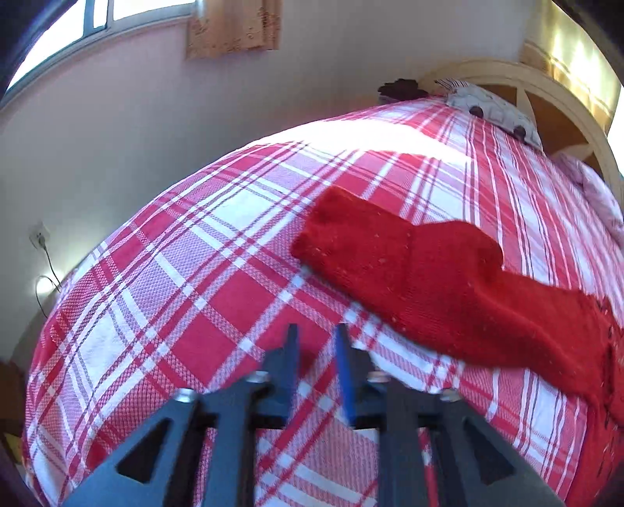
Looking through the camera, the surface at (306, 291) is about 12.7 centimeters away.
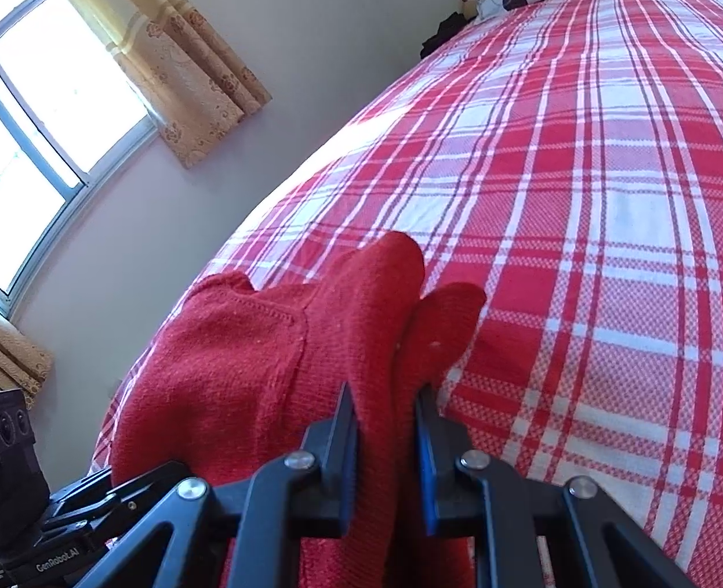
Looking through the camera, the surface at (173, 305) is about 109.1 centimeters away.
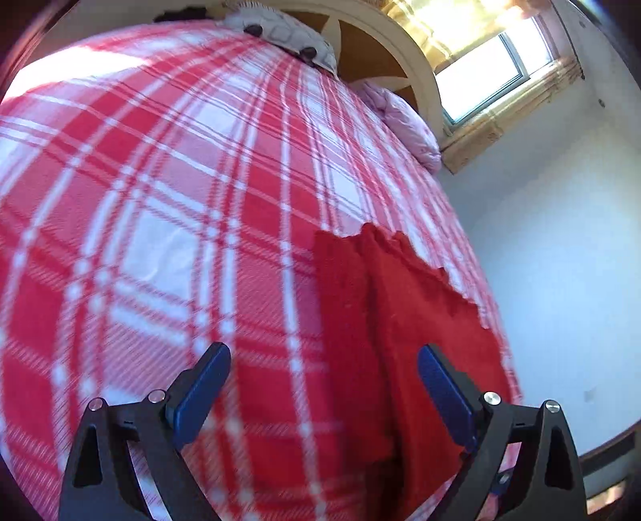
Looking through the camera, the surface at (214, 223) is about 13.7 centimeters away.
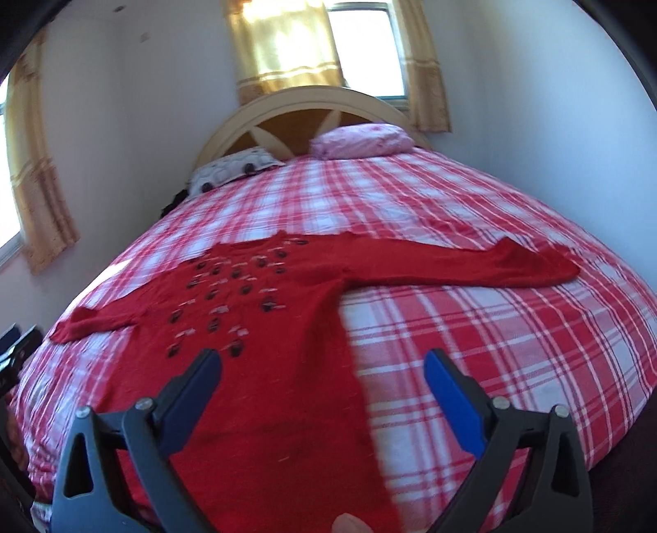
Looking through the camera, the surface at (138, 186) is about 159.8 centimeters away.
